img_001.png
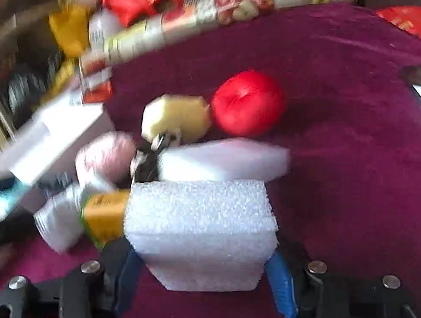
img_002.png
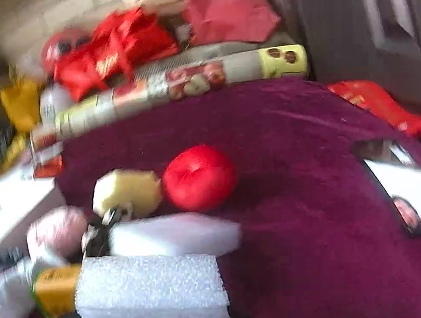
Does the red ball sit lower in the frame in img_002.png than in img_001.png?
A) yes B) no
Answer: A
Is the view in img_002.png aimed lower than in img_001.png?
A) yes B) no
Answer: B
